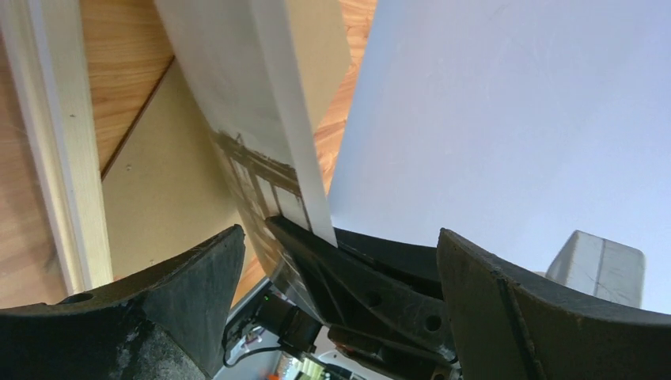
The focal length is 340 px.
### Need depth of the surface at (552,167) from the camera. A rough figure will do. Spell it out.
Twenty-six inches.

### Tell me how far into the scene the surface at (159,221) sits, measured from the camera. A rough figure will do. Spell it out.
Thirteen inches.

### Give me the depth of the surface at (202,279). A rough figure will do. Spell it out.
Four inches.

